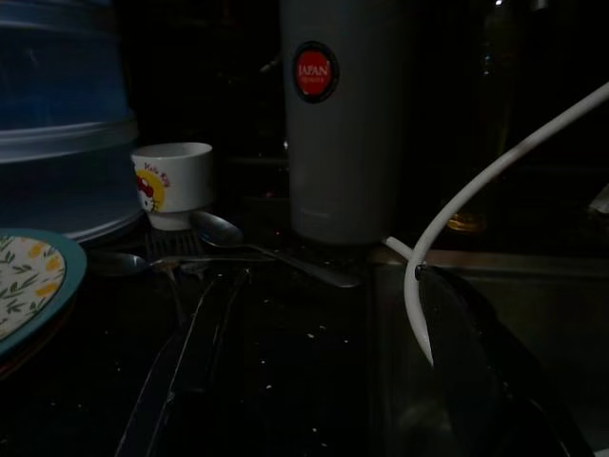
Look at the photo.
### Give me the range from the camera to the point at column 465, row 412.
7.6 centimeters

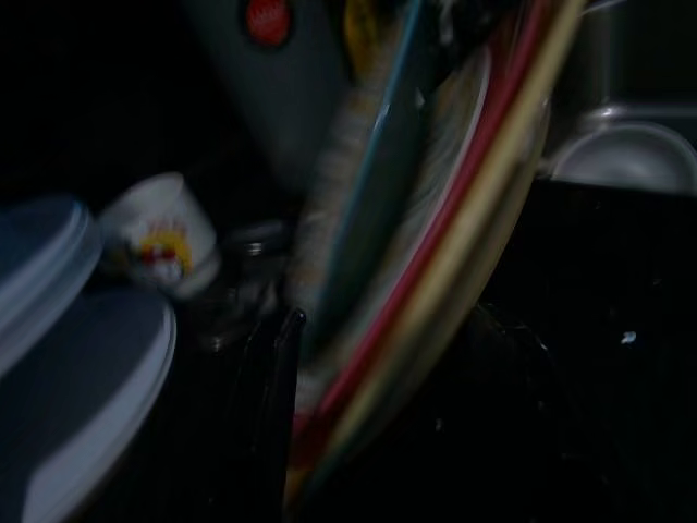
### Give me the range from the camera to the point at column 289, row 474.
8.1 centimeters

